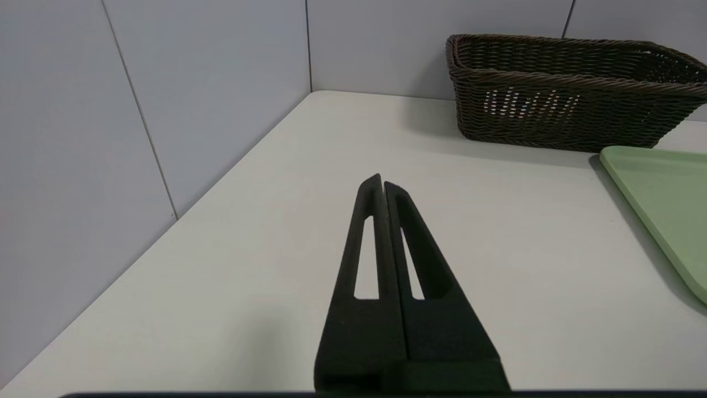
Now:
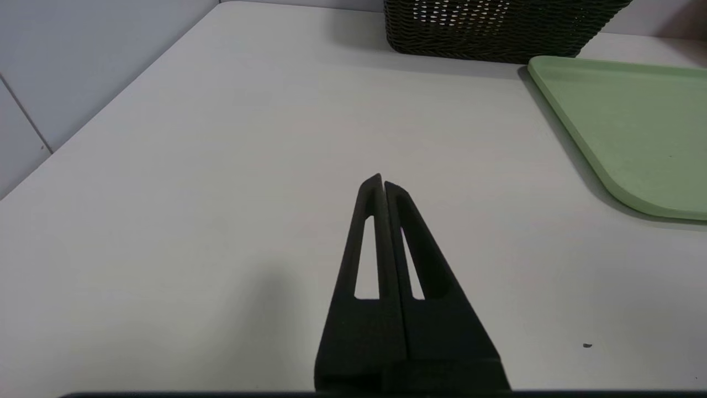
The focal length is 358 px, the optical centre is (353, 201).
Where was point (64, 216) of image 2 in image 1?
[183, 272]
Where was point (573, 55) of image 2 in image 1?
[650, 146]
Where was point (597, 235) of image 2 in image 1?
[681, 339]
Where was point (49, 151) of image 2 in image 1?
[176, 218]
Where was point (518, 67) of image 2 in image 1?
[589, 156]
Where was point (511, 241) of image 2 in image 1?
[580, 335]
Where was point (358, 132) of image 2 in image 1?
[428, 215]
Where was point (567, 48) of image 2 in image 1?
[642, 140]
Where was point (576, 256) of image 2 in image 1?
[654, 360]
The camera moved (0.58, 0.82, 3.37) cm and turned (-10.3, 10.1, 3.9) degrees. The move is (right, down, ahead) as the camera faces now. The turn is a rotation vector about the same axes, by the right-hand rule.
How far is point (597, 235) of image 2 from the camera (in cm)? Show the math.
In image 1: (681, 339)
Lens distortion: small
With the camera's turn undone = (681, 339) rotated by (10.3, -10.1, -3.9) degrees = (575, 240)
Disparity in x = 575 - 597 = -22 px
Pixels from centre = 575 - 353 = 222 px
Depth = (focal length * move right - pixels from centre * move ahead) / disparity = (358 * 0.58 - 222 * 3.37) / (-22) = (207.64 - 748.14) / (-22) = -540.5 / (-22) = 24.6 cm
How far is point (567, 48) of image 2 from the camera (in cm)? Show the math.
In image 1: (642, 140)
Lens distortion: small
With the camera's turn undone = (642, 140) rotated by (10.3, -10.1, -3.9) degrees = (554, 66)
Disparity in y = 66 - 48 = 18 px
Pixels from centre = 66 - 201 = -135 px
Depth = (focal length * move down - pixels from centre * move ahead) / disparity = (358 * 0.82 - (-135) * 3.37) / 18 = (293.56 - (-454.95)) / 18 = 748.51 / 18 = 41.6 cm
